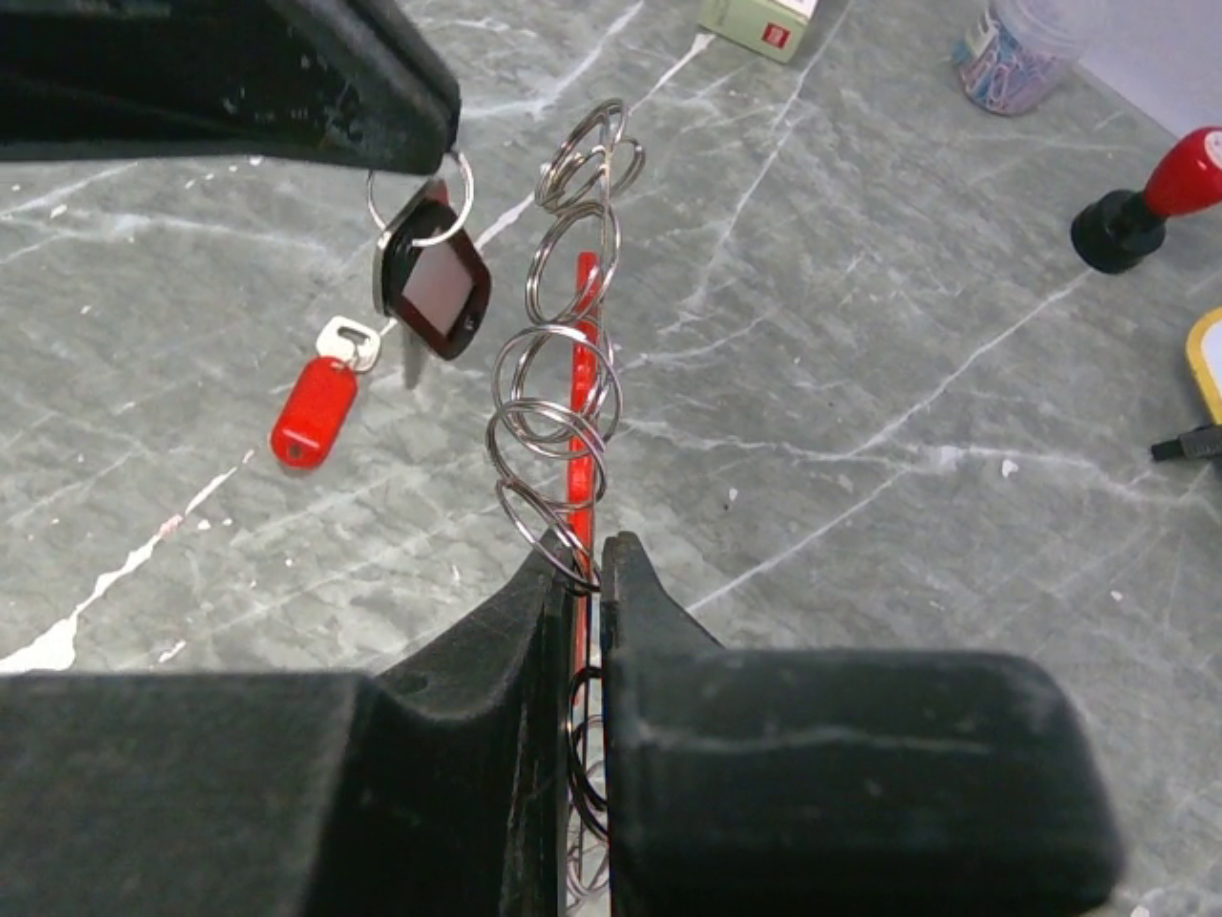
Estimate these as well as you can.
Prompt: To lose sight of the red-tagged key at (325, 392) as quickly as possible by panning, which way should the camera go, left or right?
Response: right

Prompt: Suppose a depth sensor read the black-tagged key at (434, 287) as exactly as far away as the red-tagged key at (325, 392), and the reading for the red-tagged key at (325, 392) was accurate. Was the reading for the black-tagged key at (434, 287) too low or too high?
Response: too high

